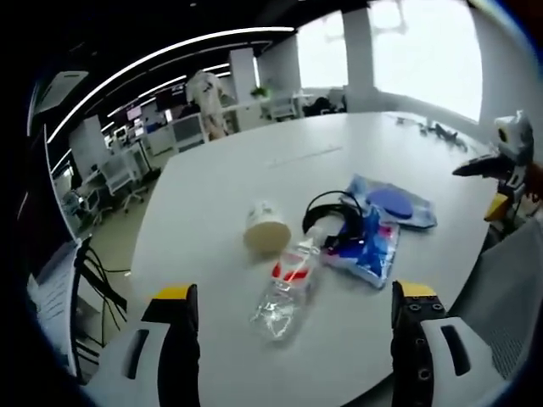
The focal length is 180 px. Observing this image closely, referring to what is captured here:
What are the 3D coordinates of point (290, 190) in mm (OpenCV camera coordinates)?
(2, -46, 442)

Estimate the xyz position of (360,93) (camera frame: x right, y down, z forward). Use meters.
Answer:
(0.646, -1.059, 1.312)

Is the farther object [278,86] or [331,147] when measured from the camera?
[278,86]

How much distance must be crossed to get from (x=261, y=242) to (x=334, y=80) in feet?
12.175

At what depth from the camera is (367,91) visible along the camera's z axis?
1.332 meters

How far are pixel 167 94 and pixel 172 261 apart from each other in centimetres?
327.1

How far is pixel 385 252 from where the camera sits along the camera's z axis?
260 mm

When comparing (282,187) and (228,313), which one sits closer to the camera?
(228,313)

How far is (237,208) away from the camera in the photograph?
410 mm

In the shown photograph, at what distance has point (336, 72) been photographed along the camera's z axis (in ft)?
8.683

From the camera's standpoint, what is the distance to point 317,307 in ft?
0.714

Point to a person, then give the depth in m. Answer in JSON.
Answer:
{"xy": [204, 102], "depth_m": 1.965}

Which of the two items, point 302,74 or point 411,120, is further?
point 302,74

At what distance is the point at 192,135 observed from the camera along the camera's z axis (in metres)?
1.918

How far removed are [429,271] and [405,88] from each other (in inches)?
106.42

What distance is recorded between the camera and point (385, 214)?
0.327 m

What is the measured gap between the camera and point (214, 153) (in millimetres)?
748

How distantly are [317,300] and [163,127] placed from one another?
16.744 feet
